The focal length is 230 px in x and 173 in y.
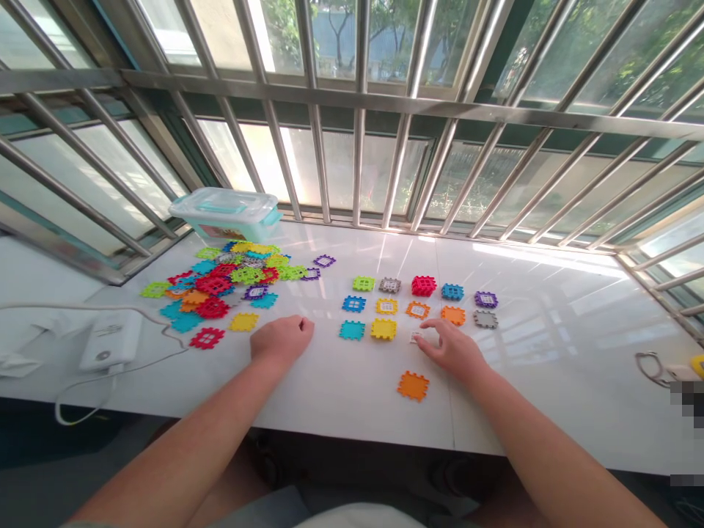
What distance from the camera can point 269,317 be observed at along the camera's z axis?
0.53 metres

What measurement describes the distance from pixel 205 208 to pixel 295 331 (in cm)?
51.0

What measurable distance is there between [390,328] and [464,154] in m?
0.60

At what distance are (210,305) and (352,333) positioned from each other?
1.079 ft

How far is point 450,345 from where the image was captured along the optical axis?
0.39 metres

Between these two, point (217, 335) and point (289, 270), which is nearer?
point (217, 335)

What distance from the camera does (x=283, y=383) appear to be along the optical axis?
413 millimetres

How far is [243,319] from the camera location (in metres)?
0.53

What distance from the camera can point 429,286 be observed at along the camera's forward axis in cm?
53.9

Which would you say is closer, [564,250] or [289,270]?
[289,270]

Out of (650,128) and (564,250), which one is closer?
(650,128)

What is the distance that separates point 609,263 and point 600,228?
6.34 inches

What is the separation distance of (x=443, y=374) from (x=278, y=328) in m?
0.34

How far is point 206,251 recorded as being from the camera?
0.70 m

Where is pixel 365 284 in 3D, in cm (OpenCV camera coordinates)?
(3.8, 7.1, 58.5)

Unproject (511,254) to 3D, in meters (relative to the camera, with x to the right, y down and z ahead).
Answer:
(0.565, -0.043, 0.748)

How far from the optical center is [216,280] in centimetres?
58.6

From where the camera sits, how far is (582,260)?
737 mm

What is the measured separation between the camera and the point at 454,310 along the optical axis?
0.52 metres

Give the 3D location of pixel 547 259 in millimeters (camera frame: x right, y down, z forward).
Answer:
(710, -22, 754)

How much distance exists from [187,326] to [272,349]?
0.24 m
